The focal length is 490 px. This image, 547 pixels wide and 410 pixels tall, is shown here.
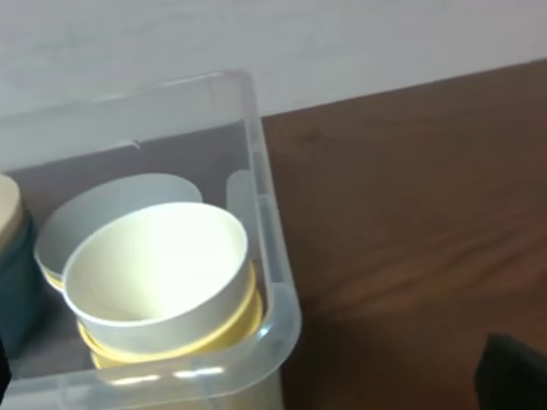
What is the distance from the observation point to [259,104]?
0.609 m

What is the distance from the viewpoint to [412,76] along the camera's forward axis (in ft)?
2.003

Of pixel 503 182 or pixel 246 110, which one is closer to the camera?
pixel 246 110

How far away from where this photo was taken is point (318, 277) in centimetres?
37.0

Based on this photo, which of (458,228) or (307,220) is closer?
(458,228)

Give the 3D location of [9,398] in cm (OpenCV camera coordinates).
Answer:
(-8.2, 6.1, 14.9)

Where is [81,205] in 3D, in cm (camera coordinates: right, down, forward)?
(-14.8, 0.1, 36.8)

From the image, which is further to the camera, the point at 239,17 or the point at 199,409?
the point at 239,17

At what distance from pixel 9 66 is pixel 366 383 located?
510mm

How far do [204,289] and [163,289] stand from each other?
1.9cm

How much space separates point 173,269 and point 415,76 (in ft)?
1.568

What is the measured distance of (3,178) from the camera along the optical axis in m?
0.353

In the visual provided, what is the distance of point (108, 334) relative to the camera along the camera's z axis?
0.574ft

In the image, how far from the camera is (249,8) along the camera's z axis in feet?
1.780

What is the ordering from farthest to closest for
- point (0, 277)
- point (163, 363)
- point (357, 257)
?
point (357, 257)
point (0, 277)
point (163, 363)

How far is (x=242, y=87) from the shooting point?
0.342m

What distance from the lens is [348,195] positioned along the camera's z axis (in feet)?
1.477

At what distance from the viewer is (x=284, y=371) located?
30.5 centimetres

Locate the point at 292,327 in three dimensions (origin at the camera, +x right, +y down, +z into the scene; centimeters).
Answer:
(0.6, 3.8, 15.7)

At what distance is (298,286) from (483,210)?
16.1 cm

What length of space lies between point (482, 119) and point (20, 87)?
1.693 ft

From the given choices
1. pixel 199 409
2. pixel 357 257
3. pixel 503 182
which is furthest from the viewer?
pixel 503 182

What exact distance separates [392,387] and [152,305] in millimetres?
147
